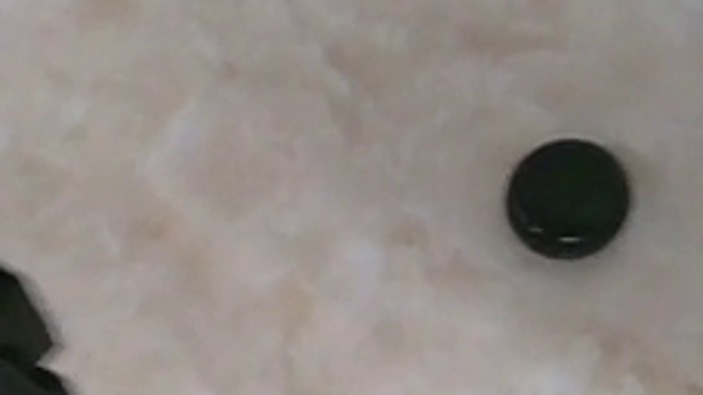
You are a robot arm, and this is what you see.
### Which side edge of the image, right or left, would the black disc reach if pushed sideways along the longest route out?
Left.

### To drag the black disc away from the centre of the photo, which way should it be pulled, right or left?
Right.

